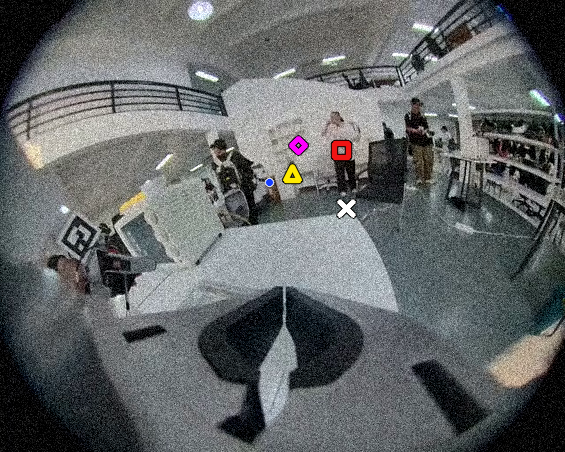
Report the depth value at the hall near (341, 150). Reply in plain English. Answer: Looks like 219 cm.
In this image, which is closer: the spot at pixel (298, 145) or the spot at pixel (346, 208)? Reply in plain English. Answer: the spot at pixel (346, 208)
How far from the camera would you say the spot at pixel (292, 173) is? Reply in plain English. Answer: Roughly 314 cm.
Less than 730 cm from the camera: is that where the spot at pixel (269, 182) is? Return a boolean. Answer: true
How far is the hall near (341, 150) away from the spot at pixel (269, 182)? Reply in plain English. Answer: 190 cm
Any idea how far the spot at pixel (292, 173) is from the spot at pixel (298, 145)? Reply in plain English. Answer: Around 83 cm.
